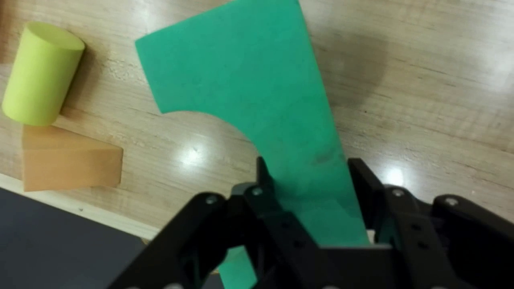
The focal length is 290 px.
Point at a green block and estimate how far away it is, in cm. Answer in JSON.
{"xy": [229, 61], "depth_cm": 13.3}
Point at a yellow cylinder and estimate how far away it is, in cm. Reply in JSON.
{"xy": [50, 49], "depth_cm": 22.0}
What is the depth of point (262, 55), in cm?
13.1
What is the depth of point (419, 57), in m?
0.198
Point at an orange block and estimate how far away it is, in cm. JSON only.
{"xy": [70, 161], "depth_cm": 24.3}
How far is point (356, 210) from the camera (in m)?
0.137
